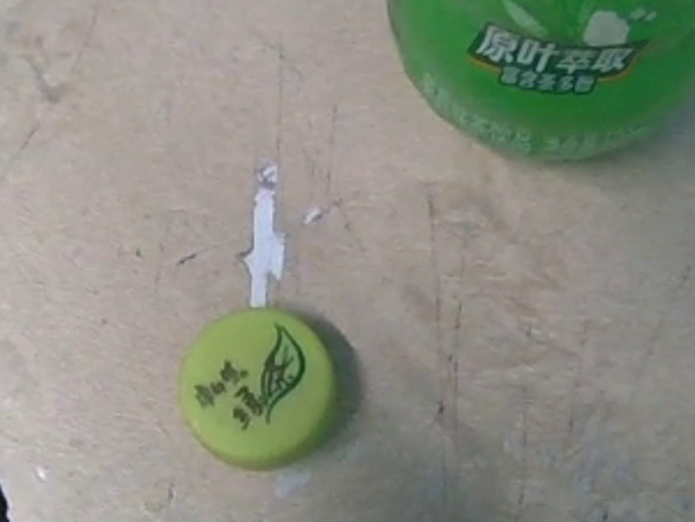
- the spot at column 400, row 407 range from camera: 18 centimetres
- the spot at column 65, row 472 range from camera: 18 centimetres
- the spot at column 271, row 243 range from camera: 19 centimetres
- the spot at column 148, row 386 range from camera: 18 centimetres
